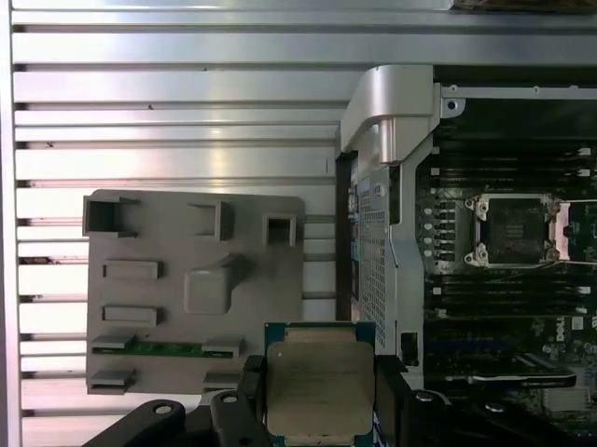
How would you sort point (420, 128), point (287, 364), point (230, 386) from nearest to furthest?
point (287, 364), point (420, 128), point (230, 386)

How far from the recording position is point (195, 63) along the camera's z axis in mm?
379

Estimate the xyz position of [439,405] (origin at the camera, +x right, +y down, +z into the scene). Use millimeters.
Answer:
(42, 52, 107)

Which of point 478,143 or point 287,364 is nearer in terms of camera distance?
point 287,364

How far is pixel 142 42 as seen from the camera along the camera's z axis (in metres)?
0.378

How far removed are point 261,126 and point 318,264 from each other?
0.155 metres

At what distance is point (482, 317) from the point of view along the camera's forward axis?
1.218 ft

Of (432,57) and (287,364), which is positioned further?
(432,57)

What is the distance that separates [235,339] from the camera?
378 mm

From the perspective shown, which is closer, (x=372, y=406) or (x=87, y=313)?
(x=372, y=406)

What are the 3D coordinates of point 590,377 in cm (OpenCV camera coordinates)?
(30.1, 15.3, 37.5)

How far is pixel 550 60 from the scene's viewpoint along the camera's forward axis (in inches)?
15.33

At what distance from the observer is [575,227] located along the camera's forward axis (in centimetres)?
37.3

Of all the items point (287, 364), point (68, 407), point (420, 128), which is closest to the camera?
point (287, 364)

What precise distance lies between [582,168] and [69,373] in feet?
1.836

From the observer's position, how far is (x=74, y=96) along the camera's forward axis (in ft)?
1.236

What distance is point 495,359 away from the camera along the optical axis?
0.331 m

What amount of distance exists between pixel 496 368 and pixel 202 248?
0.956 feet

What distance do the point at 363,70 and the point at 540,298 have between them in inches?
11.65

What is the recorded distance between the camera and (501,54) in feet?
1.271

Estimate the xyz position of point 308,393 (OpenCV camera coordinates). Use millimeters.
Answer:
(5, 66, 146)

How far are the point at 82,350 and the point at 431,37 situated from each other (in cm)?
49.0

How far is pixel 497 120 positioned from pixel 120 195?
0.351 meters
